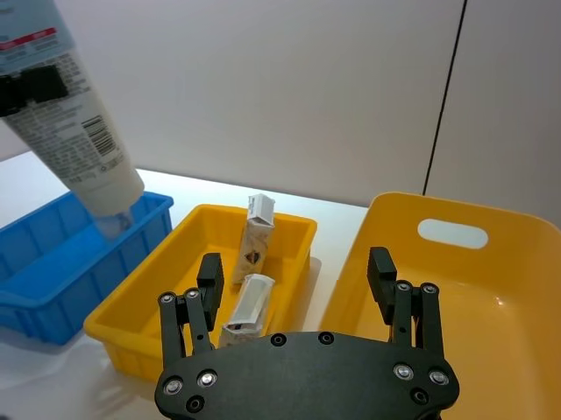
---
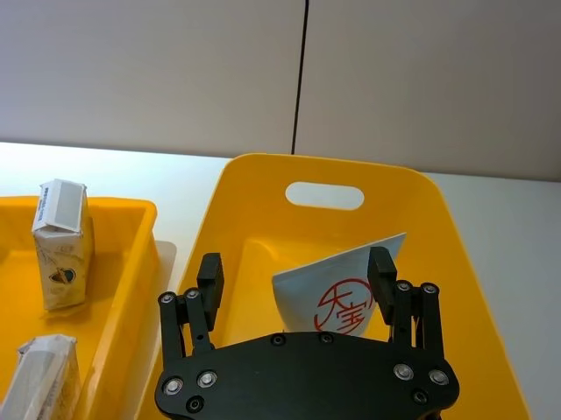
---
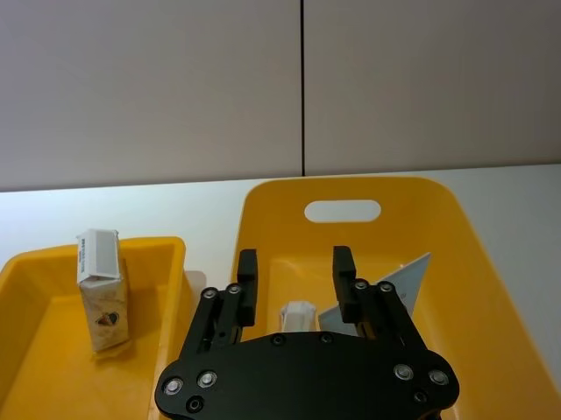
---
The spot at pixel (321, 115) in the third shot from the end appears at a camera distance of 59.3 cm.
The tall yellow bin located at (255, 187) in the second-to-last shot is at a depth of 36.0 cm.
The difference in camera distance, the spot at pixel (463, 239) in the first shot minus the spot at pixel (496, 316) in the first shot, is 12.2 cm.
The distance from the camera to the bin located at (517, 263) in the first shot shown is 42.0 cm.
